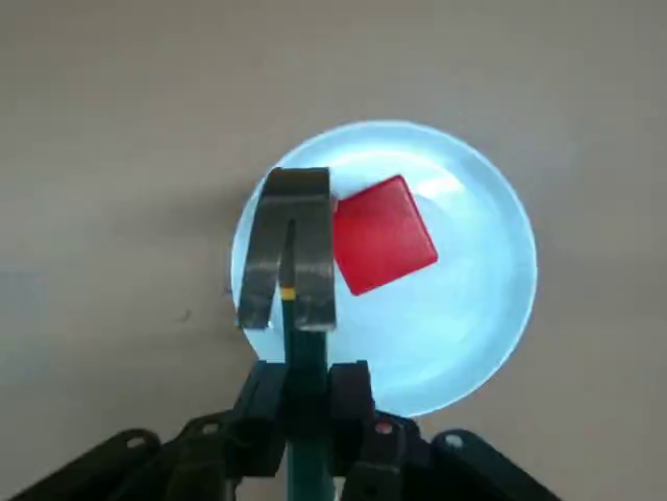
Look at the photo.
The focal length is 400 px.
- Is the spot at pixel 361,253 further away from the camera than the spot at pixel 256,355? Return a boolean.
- false
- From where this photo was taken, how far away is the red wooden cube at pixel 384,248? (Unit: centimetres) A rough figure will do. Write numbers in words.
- twenty-one centimetres
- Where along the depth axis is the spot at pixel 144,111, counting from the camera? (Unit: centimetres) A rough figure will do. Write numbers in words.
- twenty-six centimetres
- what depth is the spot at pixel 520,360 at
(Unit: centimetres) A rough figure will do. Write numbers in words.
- twenty-seven centimetres
